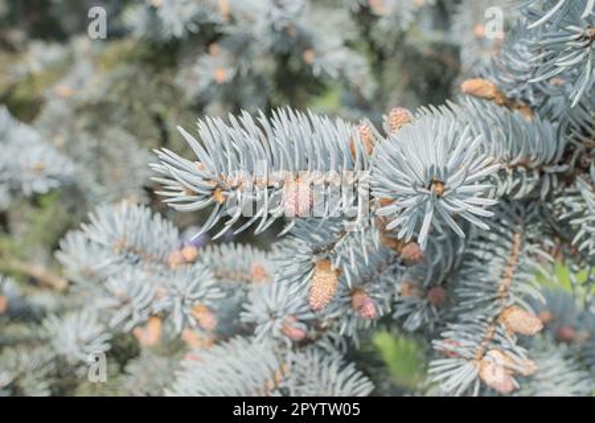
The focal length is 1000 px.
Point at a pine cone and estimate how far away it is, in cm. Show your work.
Location: (323, 284)
Endpoints: (317, 309), (327, 259)
Size in the image = sqrt((327 - 317)^2 + (309 - 259)^2) = 51 px
Real size ≈ 2.2 cm
Distance = focal length * real size / size in the image = 1000 * 2.2 / 51 = 43.1 cm
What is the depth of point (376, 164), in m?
0.414
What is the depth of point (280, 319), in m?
0.520
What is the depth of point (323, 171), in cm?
42.0
